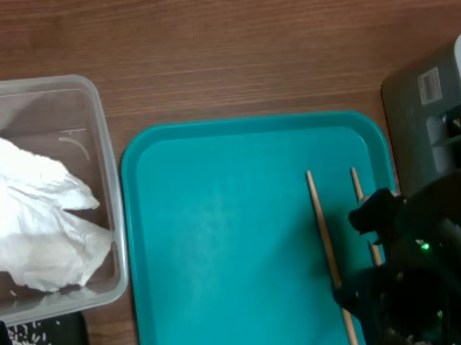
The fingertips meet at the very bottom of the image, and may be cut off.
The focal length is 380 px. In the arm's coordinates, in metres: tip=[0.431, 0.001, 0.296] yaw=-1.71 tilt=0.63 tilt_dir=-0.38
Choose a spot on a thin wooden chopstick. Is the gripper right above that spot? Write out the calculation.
Thin wooden chopstick: at (314, 193)
Where the gripper would land: (143, 283)
Gap right in the picture ≈ 0.188 m
Gap up in the picture ≈ 0.100 m
Picture right, in the arm's axes = (cos(yaw), sin(yaw)) = (cos(-1.71), sin(-1.71)) = (-0.139, -0.990)
Picture up, in the arm's axes = (-sin(yaw), cos(yaw)) = (0.990, -0.139)
Move = gap right × picture right + gap up × picture up = 0.188 × (-0.139, -0.990) + 0.100 × (0.990, -0.139) = (0.073, -0.200) m
New position = tip + move = (0.431, 0.001) + (0.073, -0.200) = (0.504, -0.199) m
Distance to move = √(0.073² + (-0.200)²) = 0.213 m
Lined up (within 0.02 m)? 0.213 ≥ 0.02, so no
